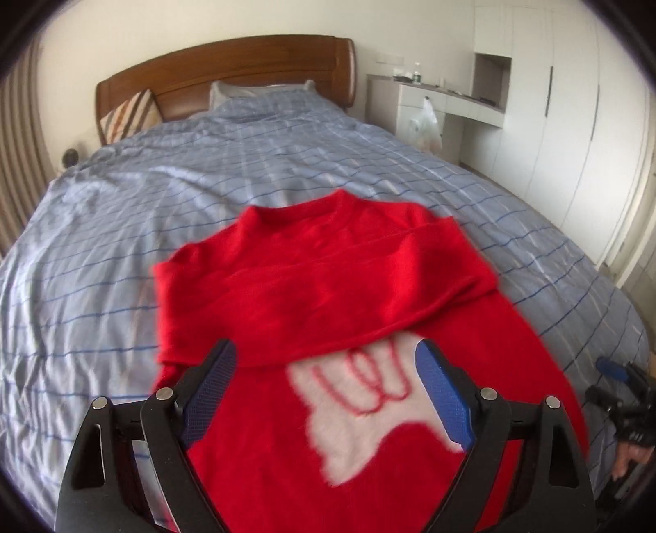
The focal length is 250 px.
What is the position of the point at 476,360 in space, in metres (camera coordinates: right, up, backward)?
(0.131, -0.076, -0.181)

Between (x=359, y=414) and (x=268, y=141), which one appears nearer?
(x=359, y=414)

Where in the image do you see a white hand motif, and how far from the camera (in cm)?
[369,414], 15.4 cm

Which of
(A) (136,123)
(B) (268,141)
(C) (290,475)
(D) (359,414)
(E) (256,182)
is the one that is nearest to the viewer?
(C) (290,475)

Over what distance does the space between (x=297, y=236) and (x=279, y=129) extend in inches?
29.12

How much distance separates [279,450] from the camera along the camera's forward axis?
0.133 m

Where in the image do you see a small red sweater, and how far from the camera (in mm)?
[328, 287], 241 mm

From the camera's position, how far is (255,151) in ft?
2.092

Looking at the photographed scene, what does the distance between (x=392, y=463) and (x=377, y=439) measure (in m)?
0.021

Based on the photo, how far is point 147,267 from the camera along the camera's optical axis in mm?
270

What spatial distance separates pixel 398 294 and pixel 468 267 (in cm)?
10.8

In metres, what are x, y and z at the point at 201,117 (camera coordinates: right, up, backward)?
(-0.622, 0.780, -0.992)

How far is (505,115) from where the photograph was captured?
1447 millimetres

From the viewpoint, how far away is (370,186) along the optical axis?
16.42 inches

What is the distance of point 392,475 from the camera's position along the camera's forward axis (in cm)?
11.6

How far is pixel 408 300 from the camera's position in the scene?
22.1cm

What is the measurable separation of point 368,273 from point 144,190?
56.6 cm

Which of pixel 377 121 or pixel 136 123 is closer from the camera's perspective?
pixel 136 123

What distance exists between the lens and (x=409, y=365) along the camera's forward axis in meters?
0.182
